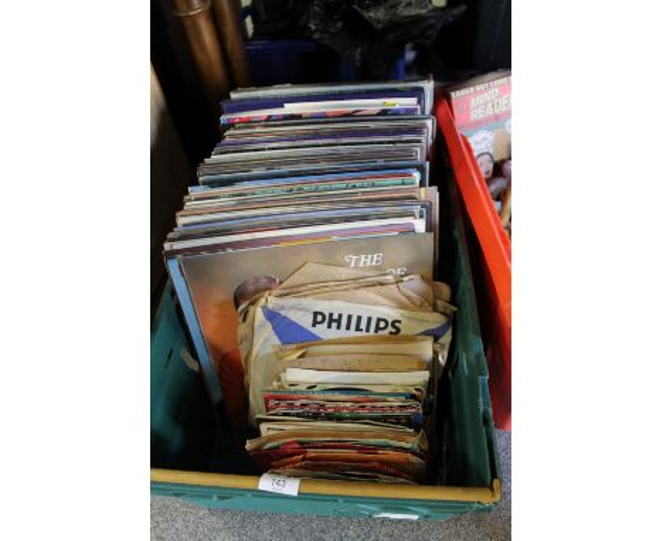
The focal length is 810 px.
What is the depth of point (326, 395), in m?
0.90
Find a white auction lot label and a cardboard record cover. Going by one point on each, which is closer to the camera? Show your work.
White auction lot label: at (279, 485), depth ~ 82.3 cm
Cardboard record cover: at (268, 271), depth ~ 93.2 cm
Comparison: 82.3 < 93.2
Closer: white auction lot label
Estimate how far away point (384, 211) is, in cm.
88.5
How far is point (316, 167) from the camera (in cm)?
91.5
